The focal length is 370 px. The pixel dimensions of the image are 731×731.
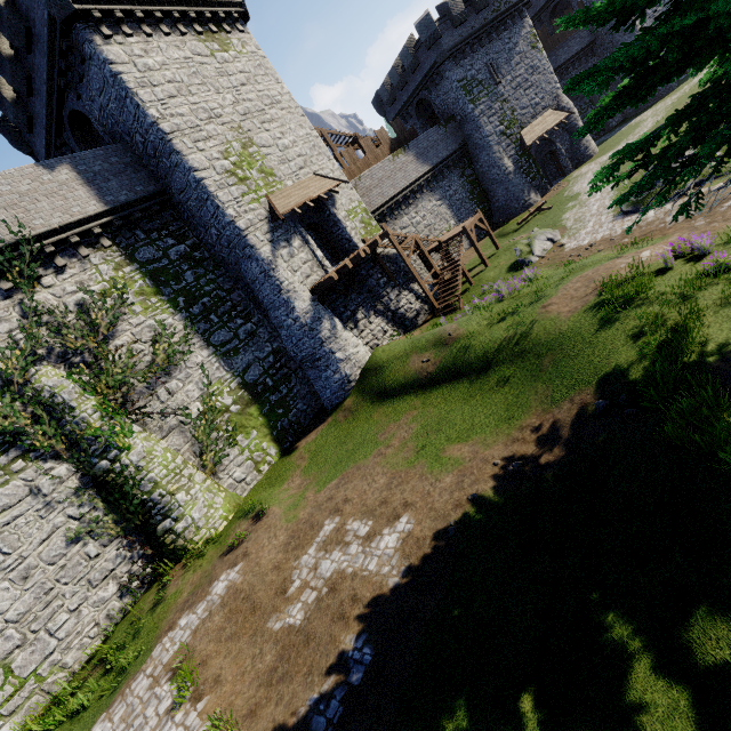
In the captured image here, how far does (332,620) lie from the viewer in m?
8.55

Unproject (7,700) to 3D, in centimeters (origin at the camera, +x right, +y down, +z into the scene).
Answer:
(-1118, 1047, 1141)

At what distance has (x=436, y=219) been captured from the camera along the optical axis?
1224 inches

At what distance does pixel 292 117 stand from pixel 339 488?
69.4 feet

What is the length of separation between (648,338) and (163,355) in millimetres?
17558

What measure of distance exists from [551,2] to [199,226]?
1798 inches

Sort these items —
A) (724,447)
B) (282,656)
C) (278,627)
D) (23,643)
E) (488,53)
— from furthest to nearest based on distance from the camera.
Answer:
1. (488,53)
2. (23,643)
3. (278,627)
4. (282,656)
5. (724,447)

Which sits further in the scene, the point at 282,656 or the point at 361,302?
the point at 361,302

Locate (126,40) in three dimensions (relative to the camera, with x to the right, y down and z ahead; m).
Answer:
(-10.45, -14.19, 15.96)

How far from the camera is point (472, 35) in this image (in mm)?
29797

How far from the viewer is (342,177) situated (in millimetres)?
23234

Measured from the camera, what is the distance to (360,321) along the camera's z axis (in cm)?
2159

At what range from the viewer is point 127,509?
1429 centimetres

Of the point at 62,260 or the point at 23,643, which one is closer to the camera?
the point at 23,643

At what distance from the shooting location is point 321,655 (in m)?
7.91

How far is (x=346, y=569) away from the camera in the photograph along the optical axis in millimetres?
9750

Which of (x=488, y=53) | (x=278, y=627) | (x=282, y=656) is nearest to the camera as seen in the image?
(x=282, y=656)

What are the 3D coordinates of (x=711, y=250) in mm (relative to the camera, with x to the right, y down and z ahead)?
(10155, -3374, 10742)

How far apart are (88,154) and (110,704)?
2037 centimetres

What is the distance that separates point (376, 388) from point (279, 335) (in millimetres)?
6832

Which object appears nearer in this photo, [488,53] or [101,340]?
[101,340]

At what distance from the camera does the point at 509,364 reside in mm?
12820

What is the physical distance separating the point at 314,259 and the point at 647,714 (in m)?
19.6
